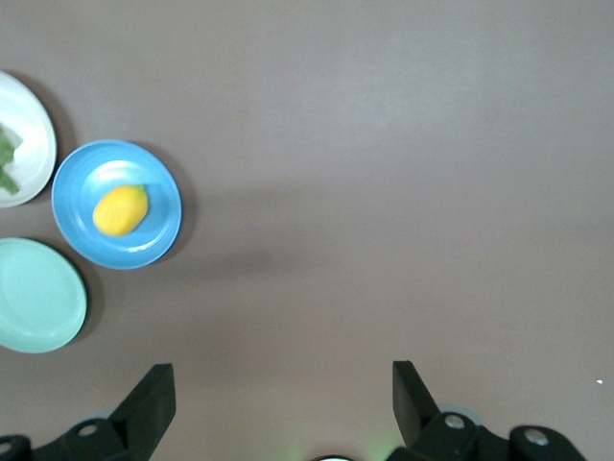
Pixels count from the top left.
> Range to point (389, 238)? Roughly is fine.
Maybe 60 cm.
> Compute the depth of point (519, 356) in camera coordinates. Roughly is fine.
The depth is 64 cm.
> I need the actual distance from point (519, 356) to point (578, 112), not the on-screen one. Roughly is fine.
Best guess: 41 cm.
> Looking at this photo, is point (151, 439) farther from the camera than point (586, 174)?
No
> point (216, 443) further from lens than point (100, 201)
Yes
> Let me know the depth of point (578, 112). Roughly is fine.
Somewhere near 55 cm.
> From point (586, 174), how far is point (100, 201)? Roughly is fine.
That's roughly 74 cm.
